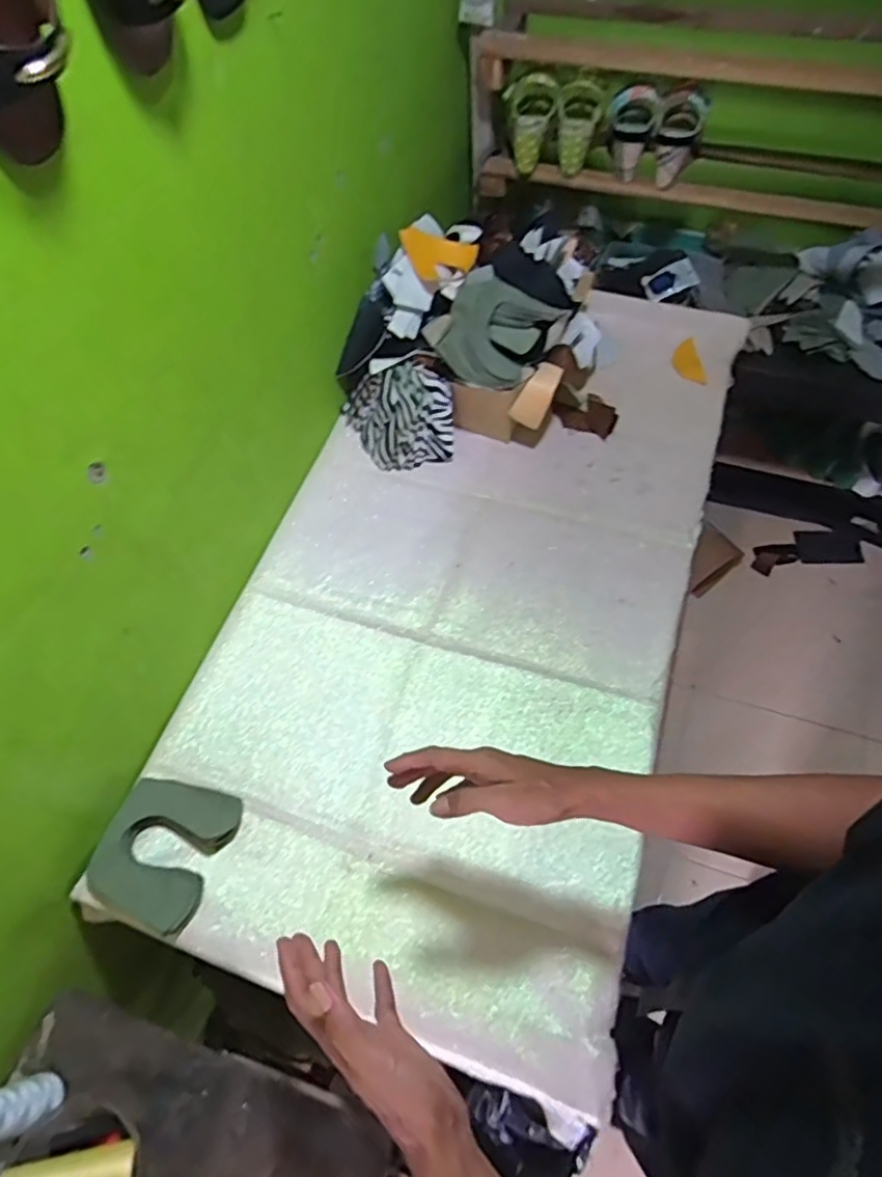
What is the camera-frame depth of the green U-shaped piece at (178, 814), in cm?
74.2
